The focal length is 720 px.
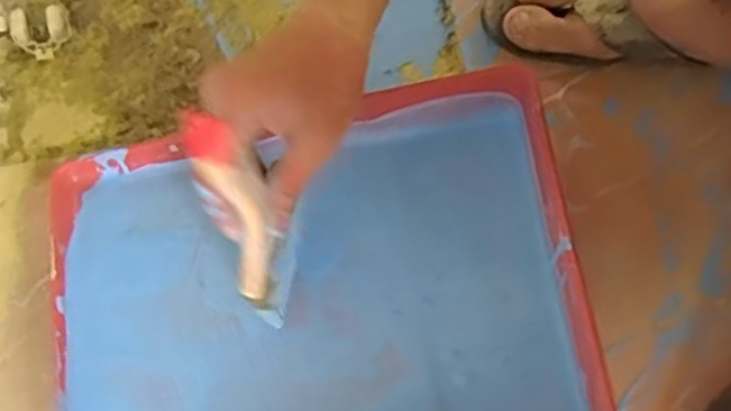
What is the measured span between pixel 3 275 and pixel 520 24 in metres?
0.456

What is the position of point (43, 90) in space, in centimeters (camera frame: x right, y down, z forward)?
(-28.4, -10.1, 64.3)

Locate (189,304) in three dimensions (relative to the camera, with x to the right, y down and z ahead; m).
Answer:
(-0.127, 0.072, 0.518)

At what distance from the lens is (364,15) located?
0.408 m

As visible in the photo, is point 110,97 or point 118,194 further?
point 110,97

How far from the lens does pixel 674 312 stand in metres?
0.522

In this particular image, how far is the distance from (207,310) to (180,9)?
0.303 metres

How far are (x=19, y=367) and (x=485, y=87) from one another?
1.338ft

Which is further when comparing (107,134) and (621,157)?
(107,134)

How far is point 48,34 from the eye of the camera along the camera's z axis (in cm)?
65.0

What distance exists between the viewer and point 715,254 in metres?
0.531

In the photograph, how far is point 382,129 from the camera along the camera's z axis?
553mm

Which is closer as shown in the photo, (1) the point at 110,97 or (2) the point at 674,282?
(2) the point at 674,282

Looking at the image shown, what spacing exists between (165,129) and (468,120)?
0.874ft

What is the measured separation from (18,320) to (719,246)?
536mm

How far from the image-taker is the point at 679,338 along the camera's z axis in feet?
1.692

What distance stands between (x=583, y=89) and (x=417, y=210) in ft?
0.572

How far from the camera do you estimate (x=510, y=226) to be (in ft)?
1.764

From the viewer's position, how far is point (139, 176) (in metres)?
0.551

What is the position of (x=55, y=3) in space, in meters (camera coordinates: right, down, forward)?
(-0.276, -0.178, 0.653)

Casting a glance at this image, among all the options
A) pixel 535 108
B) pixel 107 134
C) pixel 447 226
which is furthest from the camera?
pixel 107 134

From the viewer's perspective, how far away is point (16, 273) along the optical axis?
573 mm

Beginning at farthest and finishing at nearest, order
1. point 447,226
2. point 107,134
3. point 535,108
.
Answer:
point 107,134 → point 447,226 → point 535,108
